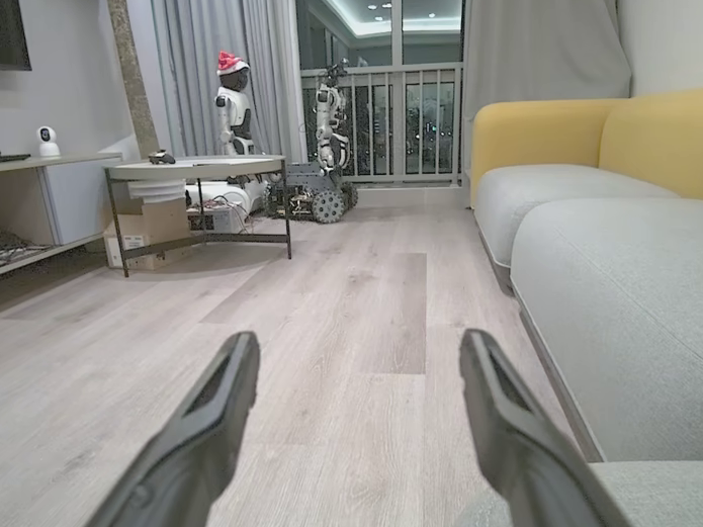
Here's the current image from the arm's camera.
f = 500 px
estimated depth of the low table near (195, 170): 2.1 m
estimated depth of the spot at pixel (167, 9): 3.4 m
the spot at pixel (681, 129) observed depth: 1.7 m
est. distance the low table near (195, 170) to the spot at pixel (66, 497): 1.5 m
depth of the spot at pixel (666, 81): 2.6 m
